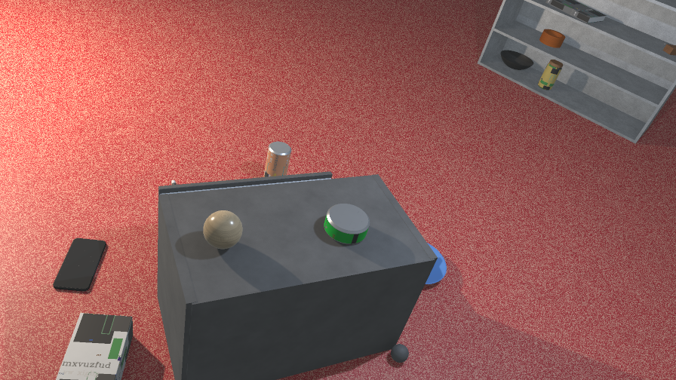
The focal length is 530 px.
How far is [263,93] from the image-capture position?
77.48 inches

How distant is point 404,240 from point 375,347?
276 millimetres

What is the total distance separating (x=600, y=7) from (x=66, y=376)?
2575 mm

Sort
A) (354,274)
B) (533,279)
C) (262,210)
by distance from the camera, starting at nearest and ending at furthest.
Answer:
(354,274) < (262,210) < (533,279)

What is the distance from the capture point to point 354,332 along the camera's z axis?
3.541 feet

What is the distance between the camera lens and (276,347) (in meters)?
1.00

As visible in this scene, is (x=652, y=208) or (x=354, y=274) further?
(x=652, y=208)

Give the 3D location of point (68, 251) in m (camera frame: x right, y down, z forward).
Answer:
(-0.616, 0.140, 1.205)

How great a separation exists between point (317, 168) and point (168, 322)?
0.77m

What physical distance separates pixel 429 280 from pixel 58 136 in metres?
1.13

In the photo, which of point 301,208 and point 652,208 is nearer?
point 301,208

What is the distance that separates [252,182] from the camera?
1267mm

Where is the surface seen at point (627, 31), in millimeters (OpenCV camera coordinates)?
(1284, -705, 2343)

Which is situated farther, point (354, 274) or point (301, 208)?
point (301, 208)

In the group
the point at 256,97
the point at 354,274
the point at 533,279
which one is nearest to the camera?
the point at 354,274

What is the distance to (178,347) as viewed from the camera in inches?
37.12

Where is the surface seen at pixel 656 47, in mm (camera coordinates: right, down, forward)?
(1356, -608, 2247)

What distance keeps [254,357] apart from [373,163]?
91.4 centimetres

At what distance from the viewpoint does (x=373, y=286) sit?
3.263 feet

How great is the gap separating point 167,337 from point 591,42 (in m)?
2.37

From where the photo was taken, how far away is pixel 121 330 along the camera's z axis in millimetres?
1019

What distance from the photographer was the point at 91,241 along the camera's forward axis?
124.1 centimetres

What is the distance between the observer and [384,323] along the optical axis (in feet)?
3.63
